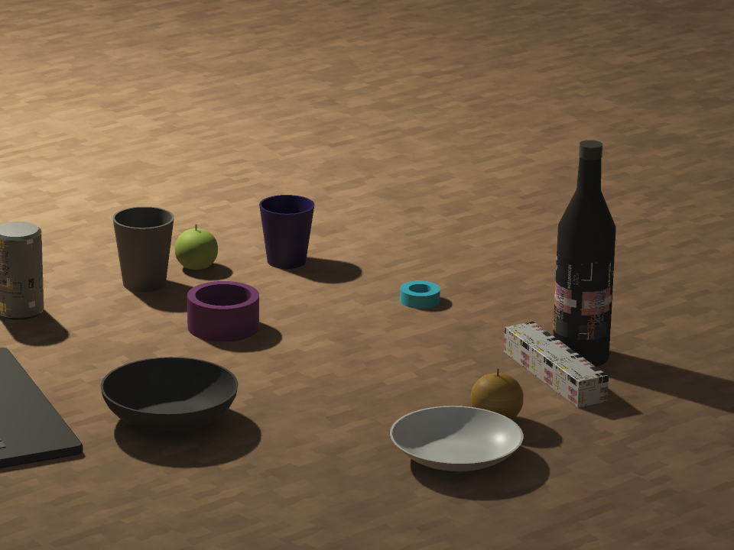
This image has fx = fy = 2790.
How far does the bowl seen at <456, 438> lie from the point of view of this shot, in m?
3.48 meters
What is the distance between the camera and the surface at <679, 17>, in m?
5.16 meters
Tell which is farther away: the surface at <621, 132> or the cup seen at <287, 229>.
The surface at <621, 132>
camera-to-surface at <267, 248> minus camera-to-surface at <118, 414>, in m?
0.53 meters
